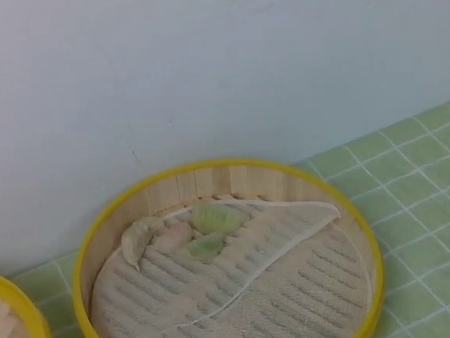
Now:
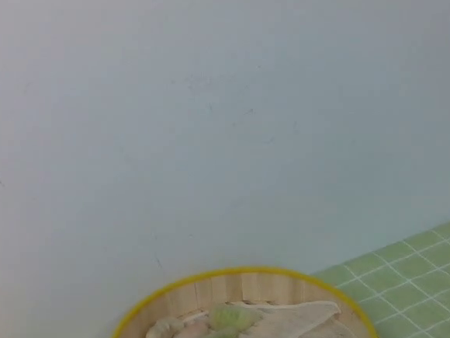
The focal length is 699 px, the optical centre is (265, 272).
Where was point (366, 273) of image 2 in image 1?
[371, 158]
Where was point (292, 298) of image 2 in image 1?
[286, 195]
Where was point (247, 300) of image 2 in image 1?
[235, 193]
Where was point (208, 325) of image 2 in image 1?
[191, 224]
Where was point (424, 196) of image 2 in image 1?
[444, 67]
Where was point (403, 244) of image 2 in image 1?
[414, 121]
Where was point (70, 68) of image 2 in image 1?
out of view
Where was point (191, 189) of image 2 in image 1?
[170, 69]
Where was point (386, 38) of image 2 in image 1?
out of view
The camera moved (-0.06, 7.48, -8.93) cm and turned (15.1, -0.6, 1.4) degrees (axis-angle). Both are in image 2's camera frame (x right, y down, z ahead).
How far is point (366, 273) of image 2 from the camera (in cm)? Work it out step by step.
Same point in image 1: (371, 158)
Lens distortion: small
Corrected for the turn = (371, 158) rotated by (-15.1, 0.6, -1.4) degrees = (377, 341)
Parallax in y = 341 - 273 = 68 px
Pixels from centre = 341 - 272 = 69 px
Depth = (focal length * move down - pixels from centre * move ahead) / parallax = (699 * 7.48 - 69 * (-8.93)) / 68 = (5228.52 - (-616.17)) / 68 = 5844.69 / 68 = 86.0 cm
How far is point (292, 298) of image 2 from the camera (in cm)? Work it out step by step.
Same point in image 1: (286, 195)
Lens distortion: small
Corrected for the turn = (286, 195) rotated by (-15.1, 0.6, -1.4) degrees = (294, 380)
Parallax in y = 380 - 298 = 82 px
Pixels from centre = 380 - 272 = 108 px
Depth = (focal length * move down - pixels from centre * move ahead) / parallax = (699 * 7.48 - 108 * (-8.93)) / 82 = (5228.52 - (-964.44)) / 82 = 6192.96 / 82 = 75.5 cm
